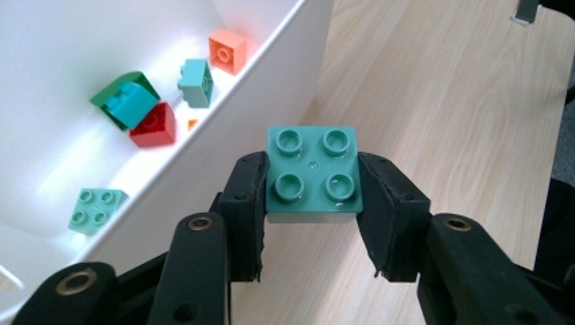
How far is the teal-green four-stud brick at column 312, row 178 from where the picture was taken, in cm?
8.7
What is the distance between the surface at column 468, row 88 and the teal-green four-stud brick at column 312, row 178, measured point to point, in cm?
29.4
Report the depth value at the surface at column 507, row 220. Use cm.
24.3
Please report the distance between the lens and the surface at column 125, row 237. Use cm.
10.0
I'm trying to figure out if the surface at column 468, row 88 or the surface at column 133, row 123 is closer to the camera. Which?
surface at column 133, row 123
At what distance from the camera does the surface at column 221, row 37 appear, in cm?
28.3
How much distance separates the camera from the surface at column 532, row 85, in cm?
30.7
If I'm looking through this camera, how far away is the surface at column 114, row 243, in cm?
9.5
